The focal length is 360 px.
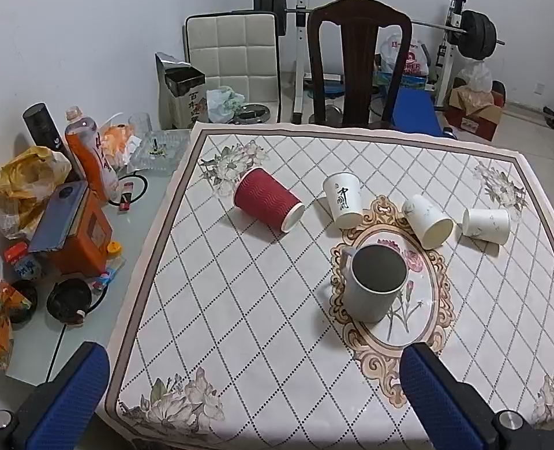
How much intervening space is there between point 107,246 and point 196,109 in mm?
786

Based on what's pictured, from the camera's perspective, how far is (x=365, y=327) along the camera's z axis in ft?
1.704

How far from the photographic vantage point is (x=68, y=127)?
1.895 feet

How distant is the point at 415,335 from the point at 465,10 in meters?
2.191

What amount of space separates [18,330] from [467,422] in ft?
2.284

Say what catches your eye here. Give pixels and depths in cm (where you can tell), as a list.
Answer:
- grey mug (374, 282)
- low glass side table (136, 225)
- red ribbed cup (268, 198): 61.1 cm

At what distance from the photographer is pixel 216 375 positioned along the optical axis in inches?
18.55

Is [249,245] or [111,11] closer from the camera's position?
[249,245]

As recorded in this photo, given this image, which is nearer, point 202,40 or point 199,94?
point 199,94

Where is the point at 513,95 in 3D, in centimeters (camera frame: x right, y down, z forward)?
(198.5, -108.9, 232.7)

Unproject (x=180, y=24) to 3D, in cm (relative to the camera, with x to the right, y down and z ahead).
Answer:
(-39.9, -87.0, 131.2)

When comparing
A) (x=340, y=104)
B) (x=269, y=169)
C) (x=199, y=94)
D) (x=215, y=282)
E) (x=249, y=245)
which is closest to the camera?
(x=215, y=282)

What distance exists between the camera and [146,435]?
46.6cm

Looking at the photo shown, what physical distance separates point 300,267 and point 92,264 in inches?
14.33

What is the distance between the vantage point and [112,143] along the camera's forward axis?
2.541 feet

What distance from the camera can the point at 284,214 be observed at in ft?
1.976

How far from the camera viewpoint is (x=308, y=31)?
1.211 metres

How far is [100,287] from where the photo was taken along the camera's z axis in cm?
57.0
